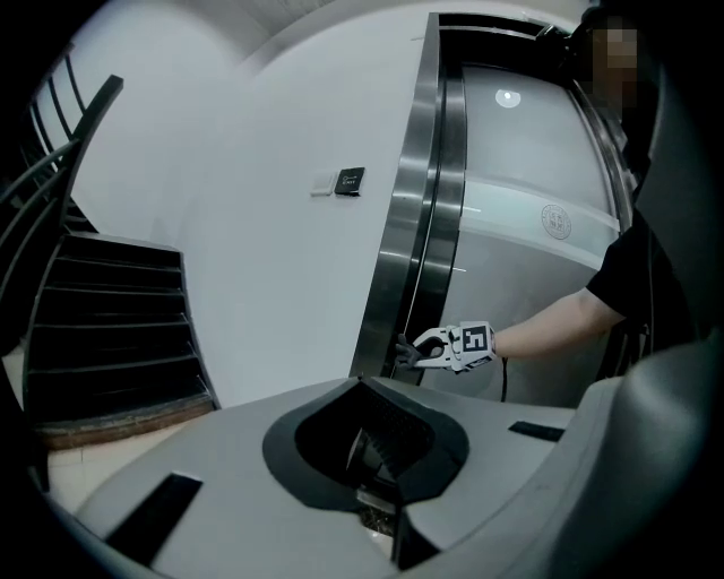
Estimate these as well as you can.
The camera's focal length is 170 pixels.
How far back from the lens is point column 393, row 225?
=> 36.4 cm.
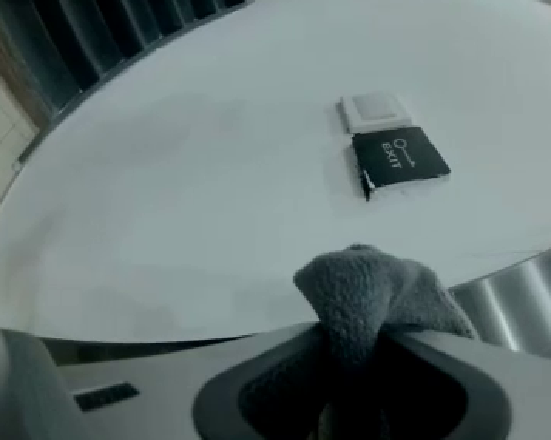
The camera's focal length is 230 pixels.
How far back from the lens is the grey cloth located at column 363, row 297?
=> 8.7 cm.
